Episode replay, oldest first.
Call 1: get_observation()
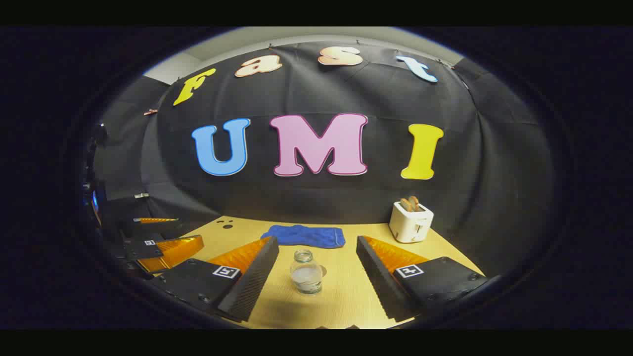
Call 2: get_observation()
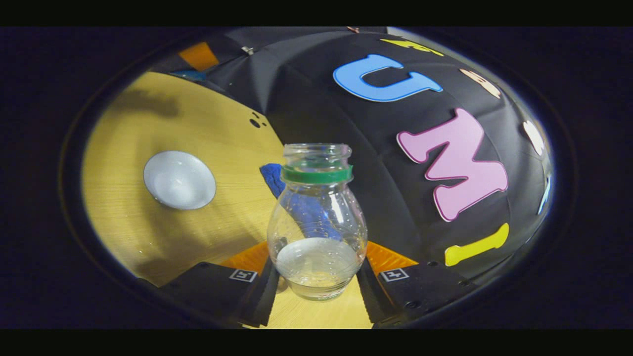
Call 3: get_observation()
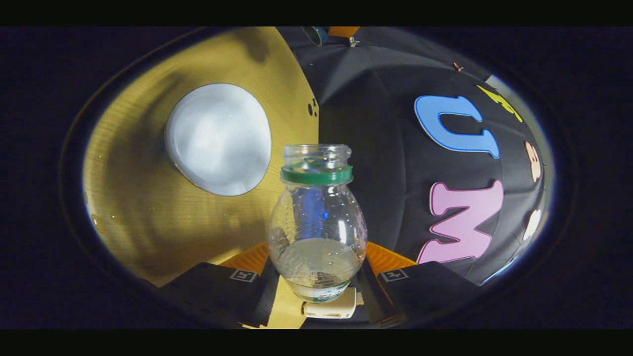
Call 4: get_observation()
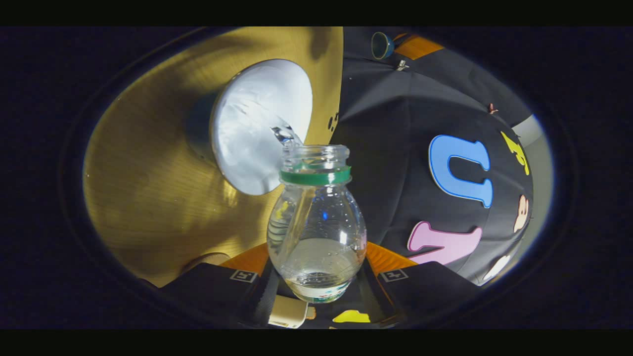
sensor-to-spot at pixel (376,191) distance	0.517 metres
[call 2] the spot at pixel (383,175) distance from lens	0.493 metres
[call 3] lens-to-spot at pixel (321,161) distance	0.078 metres
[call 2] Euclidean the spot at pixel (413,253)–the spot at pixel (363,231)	0.534 metres
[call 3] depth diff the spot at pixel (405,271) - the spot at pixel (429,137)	-0.360 metres
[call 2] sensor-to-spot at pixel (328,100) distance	0.535 metres
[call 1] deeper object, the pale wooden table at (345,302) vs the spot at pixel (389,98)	The spot at pixel (389,98)
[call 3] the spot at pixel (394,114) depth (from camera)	0.485 metres
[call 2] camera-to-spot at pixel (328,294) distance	0.101 metres
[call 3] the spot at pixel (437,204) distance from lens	0.401 metres
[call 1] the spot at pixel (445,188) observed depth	0.652 metres
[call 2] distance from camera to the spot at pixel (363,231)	0.094 metres
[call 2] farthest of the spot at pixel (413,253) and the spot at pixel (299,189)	The spot at pixel (413,253)
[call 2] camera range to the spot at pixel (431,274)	0.063 metres
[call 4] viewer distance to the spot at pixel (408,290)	0.056 metres
